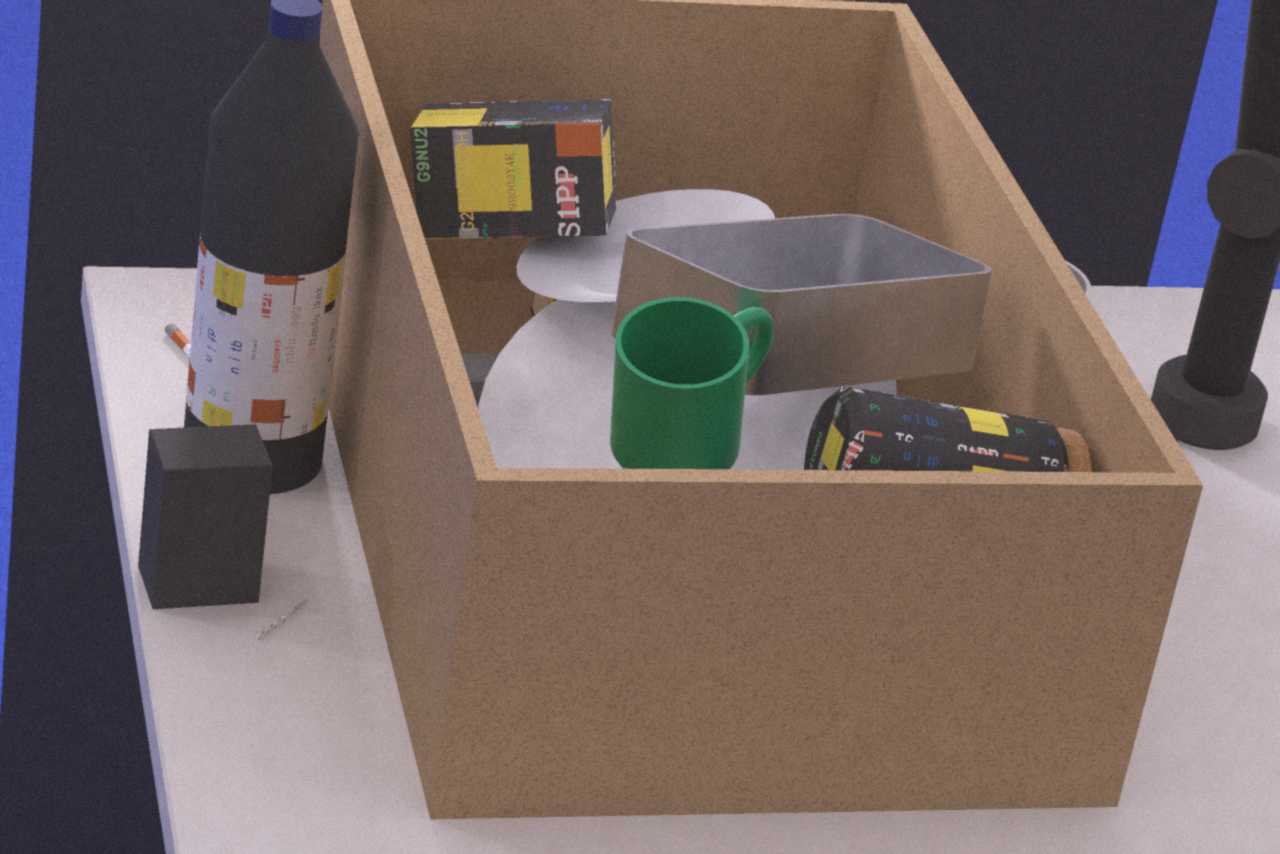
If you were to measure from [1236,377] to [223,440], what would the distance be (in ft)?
2.380

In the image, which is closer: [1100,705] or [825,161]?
[1100,705]

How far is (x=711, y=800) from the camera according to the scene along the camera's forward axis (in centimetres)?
193.1

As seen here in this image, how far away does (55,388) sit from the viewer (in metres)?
2.740

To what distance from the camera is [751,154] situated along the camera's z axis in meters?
2.400

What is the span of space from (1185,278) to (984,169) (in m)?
2.316

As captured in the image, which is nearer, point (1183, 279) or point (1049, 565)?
point (1049, 565)

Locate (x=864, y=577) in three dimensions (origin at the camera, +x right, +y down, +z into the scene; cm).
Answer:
(12.0, 8.1, 186.9)

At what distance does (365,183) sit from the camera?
211.8 cm

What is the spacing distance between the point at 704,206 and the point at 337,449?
0.970 ft

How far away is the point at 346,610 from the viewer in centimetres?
205.4

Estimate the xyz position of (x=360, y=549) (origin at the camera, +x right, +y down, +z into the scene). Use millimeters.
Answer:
(-169, 74, 2111)

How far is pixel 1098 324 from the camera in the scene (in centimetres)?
202.2

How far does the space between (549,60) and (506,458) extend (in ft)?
1.045

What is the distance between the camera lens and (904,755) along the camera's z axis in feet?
6.373

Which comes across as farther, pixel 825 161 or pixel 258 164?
pixel 825 161

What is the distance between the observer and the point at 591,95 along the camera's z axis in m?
2.350

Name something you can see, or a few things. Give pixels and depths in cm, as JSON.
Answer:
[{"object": "box", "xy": [514, 169], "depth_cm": 224.1}]
